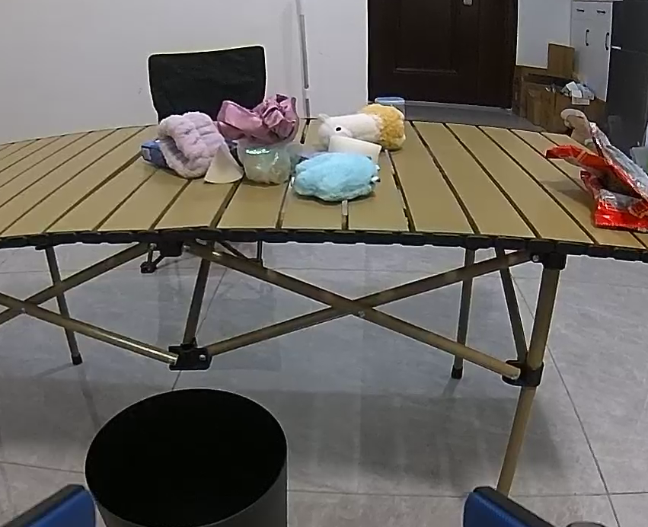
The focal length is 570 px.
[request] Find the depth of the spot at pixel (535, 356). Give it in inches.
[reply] 23.8 inches.
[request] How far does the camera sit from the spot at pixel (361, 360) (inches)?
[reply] 46.1 inches.
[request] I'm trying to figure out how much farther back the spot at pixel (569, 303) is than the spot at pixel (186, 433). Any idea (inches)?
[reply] 29.8 inches.
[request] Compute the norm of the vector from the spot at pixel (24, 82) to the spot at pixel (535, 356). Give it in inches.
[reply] 90.7 inches.
